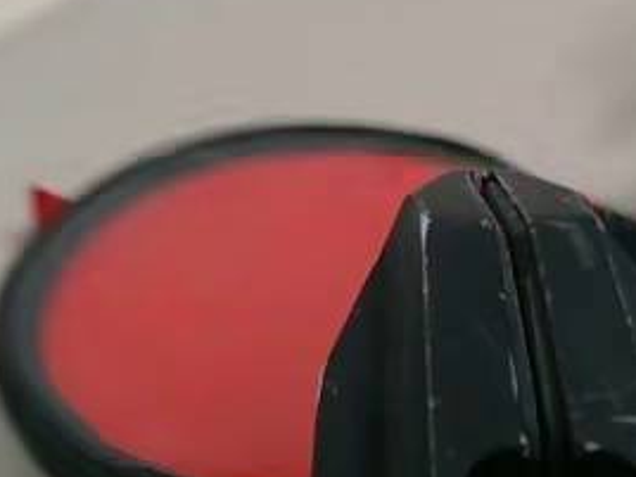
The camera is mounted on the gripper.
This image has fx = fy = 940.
1. What is the depth value of the point at (388,302)? A rough figure will do.
Roughly 73 mm.
2. how far the point at (565,219) from the point at (388,302)
A rough figure will do.
Roughly 17 mm.
3. I'd like the distance from the camera to the point at (478,271). A rough figure will do.
Roughly 72 mm from the viewpoint.
4. So how far away from us is the point at (440,380) in this picture? A rough figure will do.
About 64 mm from the camera.
